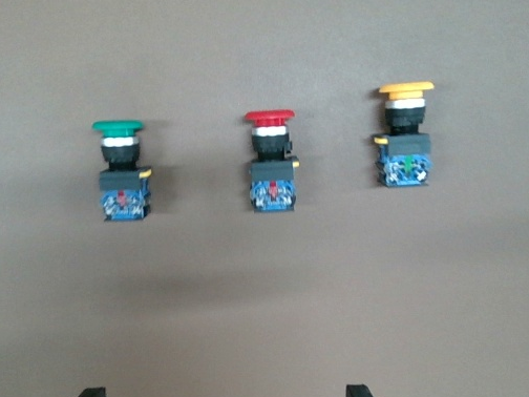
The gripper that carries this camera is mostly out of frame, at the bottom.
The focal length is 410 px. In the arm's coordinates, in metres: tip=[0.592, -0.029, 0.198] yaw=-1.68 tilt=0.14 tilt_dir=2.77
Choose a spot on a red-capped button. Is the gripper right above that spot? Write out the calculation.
Red-capped button: at (263, 118)
Spot straight below the gripper: (246, 255)
Error right in the picture ≈ 0.016 m
Error up in the picture ≈ 0.114 m
Picture right, in the arm's axes = (cos(yaw), sin(yaw)) = (cos(-1.68), sin(-1.68)) = (-0.109, -0.994)
Picture up, in the arm's axes = (-sin(yaw), cos(yaw)) = (0.994, -0.109)
Move = error right × picture right + error up × picture up = 0.016 × (-0.109, -0.994) + 0.114 × (0.994, -0.109) = (0.112, -0.028) m
New position = tip + move = (0.592, -0.029) + (0.112, -0.028) = (0.704, -0.057) m
Distance to move = √(0.112² + (-0.028)²) = 0.115 m
Lined up (within 0.02 m)? 0.115 ≥ 0.02, so no
